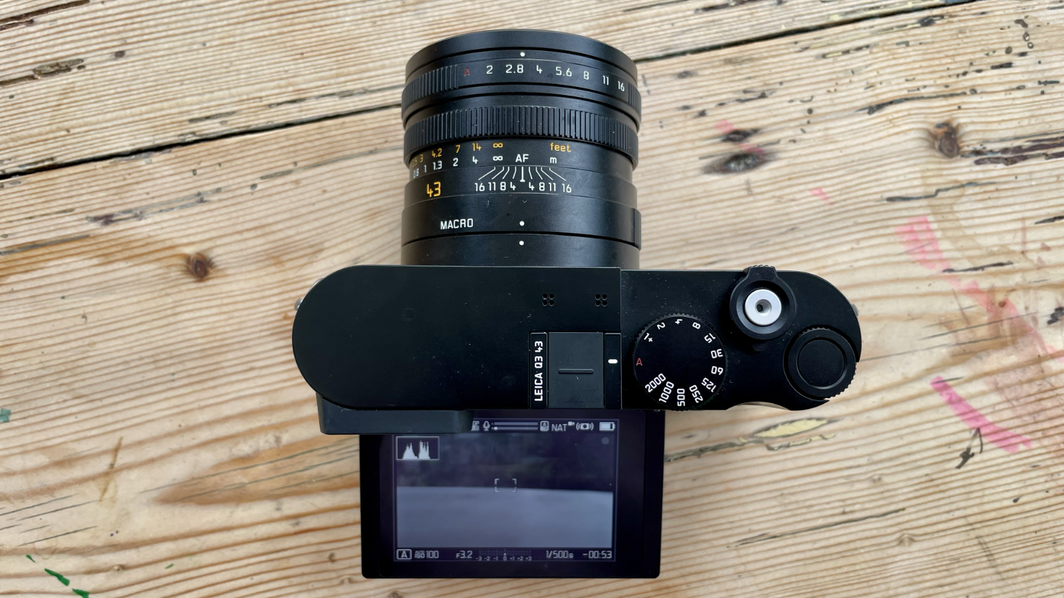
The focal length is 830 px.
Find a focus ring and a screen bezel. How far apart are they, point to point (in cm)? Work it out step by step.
Focus ring: pixel (523, 127), depth ≈ 19.5 cm
Screen bezel: pixel (628, 507), depth ≈ 24.2 cm
Gap in the image plane ≈ 10.6 cm
Depth gap = 24.2 − 19.5 = 4.7 cm
Total distance = √(gap in the image plane² + depth gap²) = √(10.6² + 4.7²) = 11.6 cm
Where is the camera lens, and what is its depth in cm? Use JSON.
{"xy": [521, 151], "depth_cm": 19.6}
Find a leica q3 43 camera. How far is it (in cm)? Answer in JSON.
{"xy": [540, 329], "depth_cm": 18.0}
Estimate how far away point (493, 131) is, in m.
0.20
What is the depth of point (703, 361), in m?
0.18
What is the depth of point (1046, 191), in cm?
25.9
